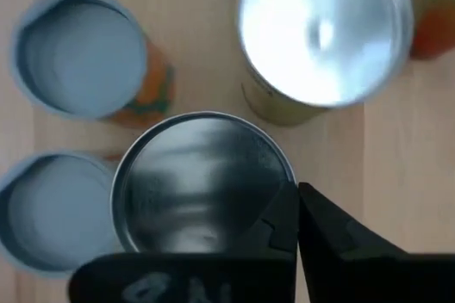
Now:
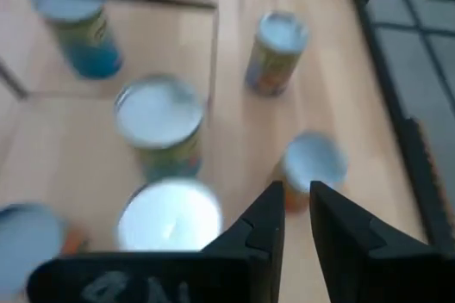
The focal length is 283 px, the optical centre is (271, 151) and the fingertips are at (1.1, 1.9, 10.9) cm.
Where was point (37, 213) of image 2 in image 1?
[115, 13]
